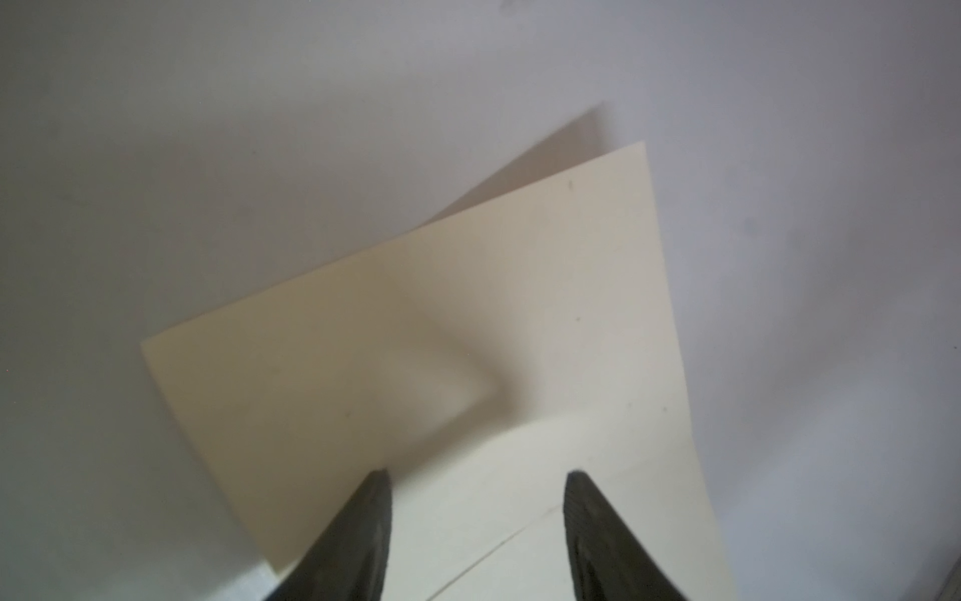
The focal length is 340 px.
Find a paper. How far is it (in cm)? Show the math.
Location: (472, 357)
Endpoints: (209, 469), (683, 372)
Apparent size = sqrt((683 - 209)**2 + (469 - 372)**2) = 484 px
Physical size ~ 15.8 cm
Distance from the camera = focal length * physical size / apparent size = 340 * 15.8 / 484 = 11.1 cm
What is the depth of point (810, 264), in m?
0.162
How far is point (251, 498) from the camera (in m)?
0.085
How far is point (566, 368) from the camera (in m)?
0.117
